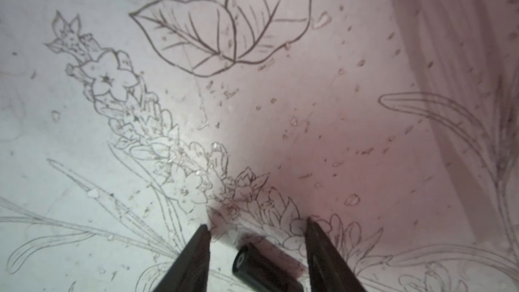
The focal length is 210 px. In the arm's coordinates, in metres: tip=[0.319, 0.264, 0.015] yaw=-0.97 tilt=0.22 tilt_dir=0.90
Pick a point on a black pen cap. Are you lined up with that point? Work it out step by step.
Black pen cap: at (266, 273)
Where the gripper would land: (254, 230)
Gap right in the image ≈ 0.006 m
Gap up in the image ≈ -0.019 m
Image right, in the arm's axes = (cos(yaw), sin(yaw)) = (cos(-0.97), sin(-0.97)) = (0.565, -0.825)
Image up, in the arm's axes = (-sin(yaw), cos(yaw)) = (0.825, 0.565)
Move = gap right · image right + gap up · image up = 0.006 · (0.565, -0.825) + (-0.019) · (0.825, 0.565) = (-0.012, -0.016) m
New position = tip + move = (0.319, 0.264) + (-0.012, -0.016) = (0.307, 0.248) m
Distance to move = √((-0.012)² + (-0.016)²) = 0.02000 m
Lined up (within 0.02 m)? 0.02000 ≥ 0.02, so no
